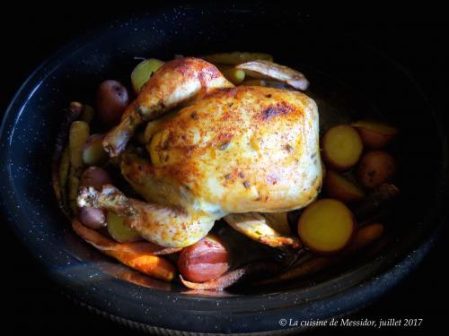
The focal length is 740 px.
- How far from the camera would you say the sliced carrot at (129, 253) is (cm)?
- 70.4 cm
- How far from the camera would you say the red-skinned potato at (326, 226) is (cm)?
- 70.1 cm
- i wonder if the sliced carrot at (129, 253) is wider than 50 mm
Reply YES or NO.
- NO
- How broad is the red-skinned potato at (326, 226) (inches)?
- 2.1 in
